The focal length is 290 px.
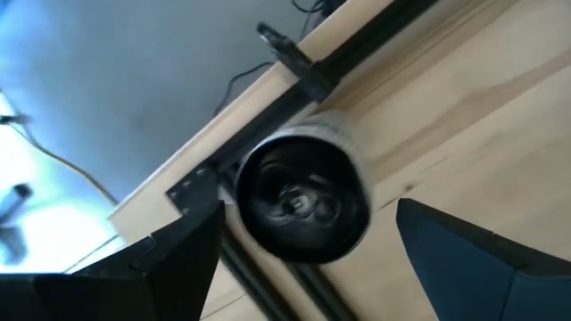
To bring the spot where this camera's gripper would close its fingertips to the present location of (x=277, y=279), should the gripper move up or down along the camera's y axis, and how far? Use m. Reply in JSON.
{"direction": "down", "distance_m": 0.102}

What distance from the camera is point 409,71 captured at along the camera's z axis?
0.766 feet

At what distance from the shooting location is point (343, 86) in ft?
0.815

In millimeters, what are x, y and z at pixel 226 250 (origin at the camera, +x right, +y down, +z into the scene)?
(-63, 89, 295)

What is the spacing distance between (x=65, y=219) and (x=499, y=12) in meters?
1.987

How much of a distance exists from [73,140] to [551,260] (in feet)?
5.925

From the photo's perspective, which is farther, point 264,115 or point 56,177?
point 56,177

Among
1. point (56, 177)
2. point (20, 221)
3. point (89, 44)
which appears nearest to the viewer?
point (89, 44)

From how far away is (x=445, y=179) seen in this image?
24.5 cm

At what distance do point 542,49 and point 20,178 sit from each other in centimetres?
219.3

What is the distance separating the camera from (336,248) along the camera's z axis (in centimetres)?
12.0

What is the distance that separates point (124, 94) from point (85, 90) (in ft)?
0.753

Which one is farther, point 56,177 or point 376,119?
point 56,177

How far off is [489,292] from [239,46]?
119.9 centimetres

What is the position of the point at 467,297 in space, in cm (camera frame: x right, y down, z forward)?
(4.5, 3.4, 7.2)

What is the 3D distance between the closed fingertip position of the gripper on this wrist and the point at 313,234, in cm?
1.6

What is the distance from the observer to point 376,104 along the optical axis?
245 mm

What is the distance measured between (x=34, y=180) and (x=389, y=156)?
1998 mm

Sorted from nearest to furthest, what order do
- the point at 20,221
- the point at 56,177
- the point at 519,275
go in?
the point at 519,275 < the point at 56,177 < the point at 20,221

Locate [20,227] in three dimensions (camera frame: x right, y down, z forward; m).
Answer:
(-1.578, 0.383, 1.688)

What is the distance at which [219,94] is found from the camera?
3.928 feet

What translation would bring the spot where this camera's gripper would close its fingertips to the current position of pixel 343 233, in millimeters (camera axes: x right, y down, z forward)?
(13, 10, 9)

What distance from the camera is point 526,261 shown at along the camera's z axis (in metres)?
0.061

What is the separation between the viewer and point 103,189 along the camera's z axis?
1467mm

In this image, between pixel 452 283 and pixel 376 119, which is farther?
pixel 376 119

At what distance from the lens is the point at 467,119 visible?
9.09 inches

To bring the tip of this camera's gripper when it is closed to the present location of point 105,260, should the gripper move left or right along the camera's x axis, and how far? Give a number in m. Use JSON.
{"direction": "left", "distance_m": 0.050}
